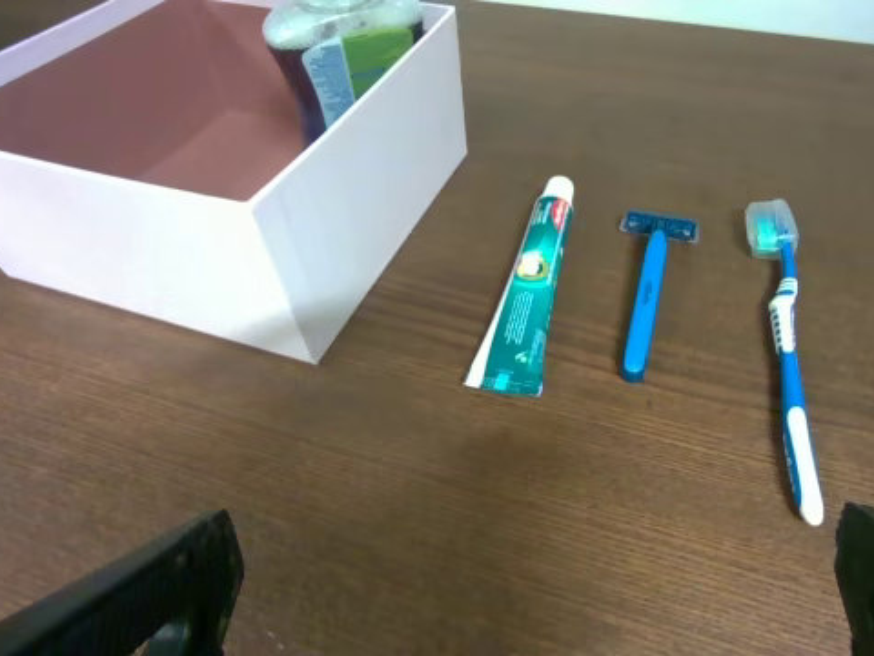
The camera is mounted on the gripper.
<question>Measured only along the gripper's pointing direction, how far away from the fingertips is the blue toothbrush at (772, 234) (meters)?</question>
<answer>0.245 m</answer>
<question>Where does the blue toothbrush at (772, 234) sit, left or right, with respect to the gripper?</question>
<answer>right</answer>
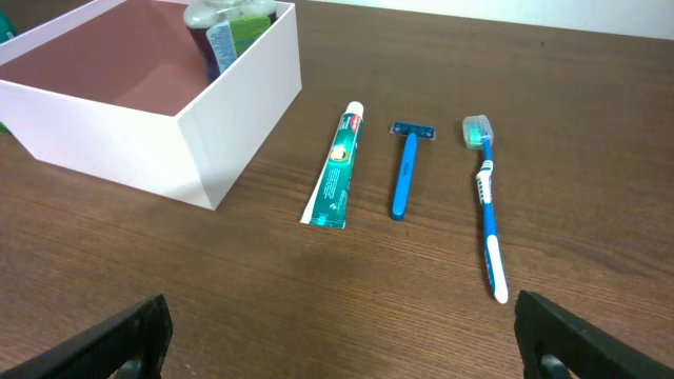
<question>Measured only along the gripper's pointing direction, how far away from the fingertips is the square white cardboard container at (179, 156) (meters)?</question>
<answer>0.148 m</answer>
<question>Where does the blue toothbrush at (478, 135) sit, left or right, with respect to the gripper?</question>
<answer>right</answer>
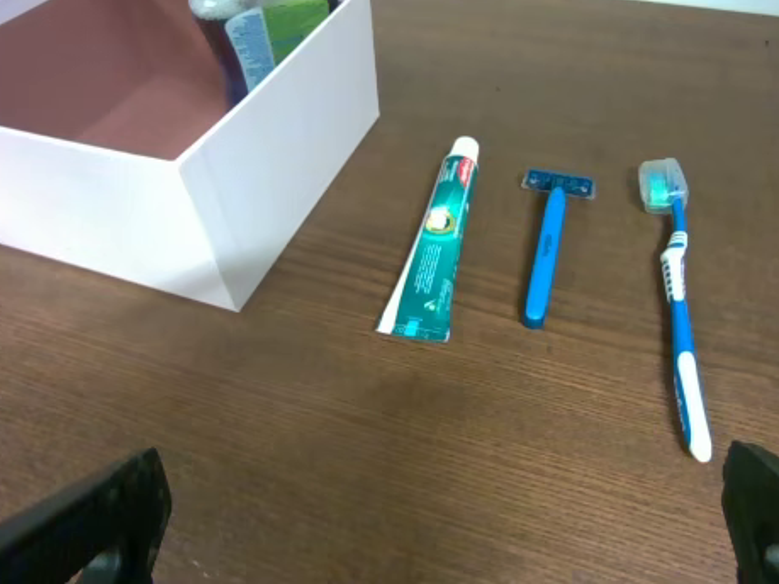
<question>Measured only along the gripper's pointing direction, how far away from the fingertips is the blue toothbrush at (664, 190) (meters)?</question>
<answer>0.245 m</answer>
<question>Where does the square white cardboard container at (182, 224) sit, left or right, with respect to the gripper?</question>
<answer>left</answer>
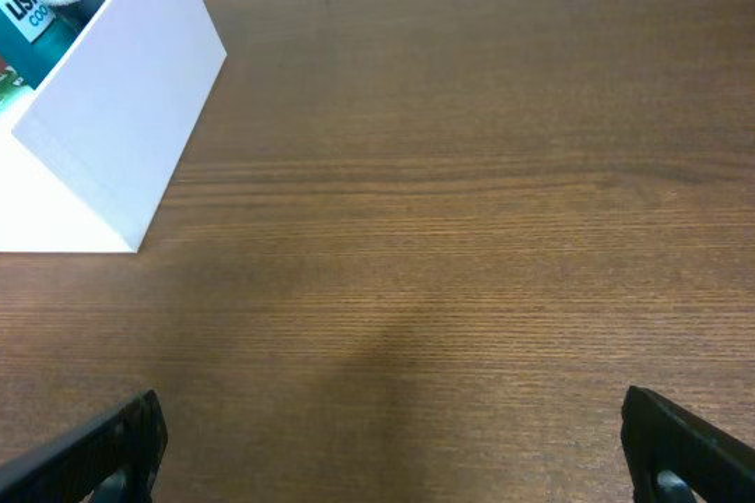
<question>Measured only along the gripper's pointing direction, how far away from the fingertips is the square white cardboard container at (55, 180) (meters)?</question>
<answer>0.128 m</answer>
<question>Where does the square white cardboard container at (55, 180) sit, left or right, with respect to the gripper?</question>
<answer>left</answer>
